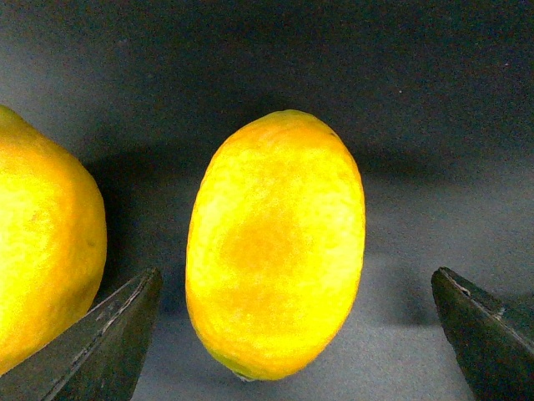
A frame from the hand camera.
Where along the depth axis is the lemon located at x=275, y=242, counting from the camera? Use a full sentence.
The distance from the camera to the lemon located at x=275, y=242 is 3.2 inches.

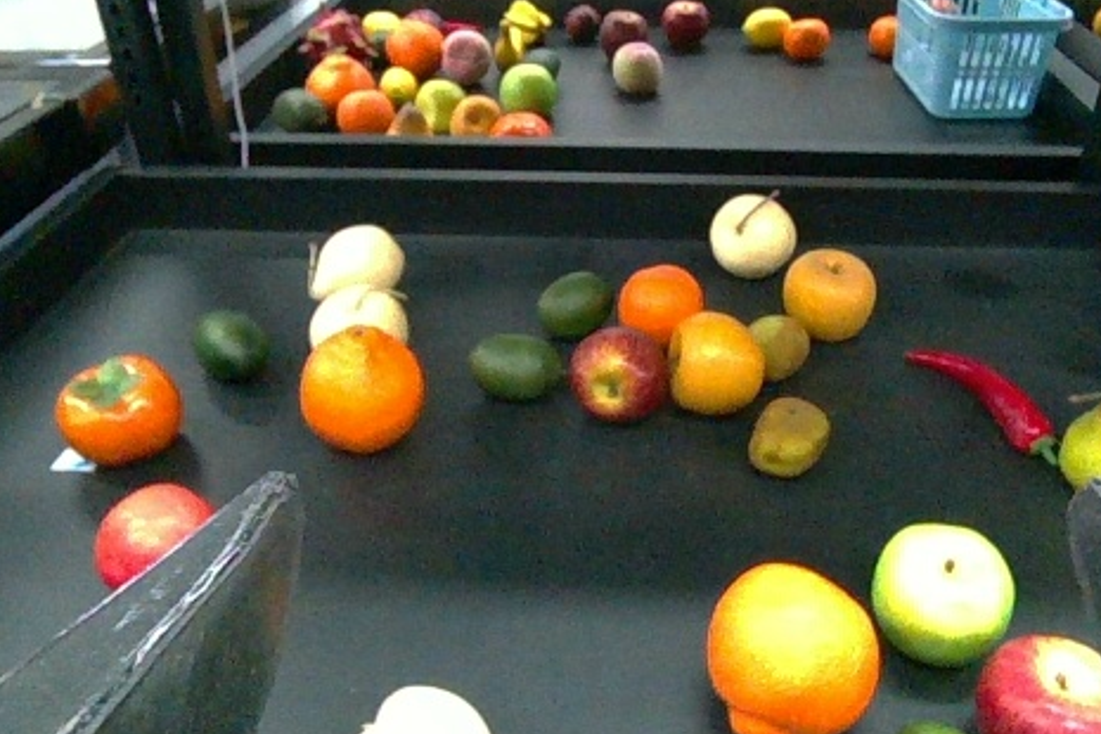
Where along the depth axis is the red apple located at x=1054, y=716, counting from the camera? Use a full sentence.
The distance from the camera to the red apple located at x=1054, y=716 is 19.0 inches.

